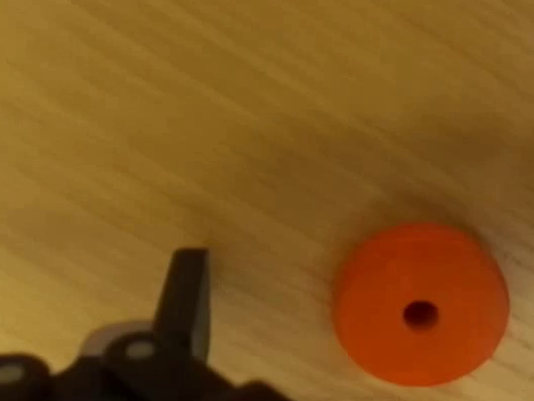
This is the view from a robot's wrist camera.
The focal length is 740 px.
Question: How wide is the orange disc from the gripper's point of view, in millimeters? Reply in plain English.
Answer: The span of the orange disc from edge to edge is 36 mm.

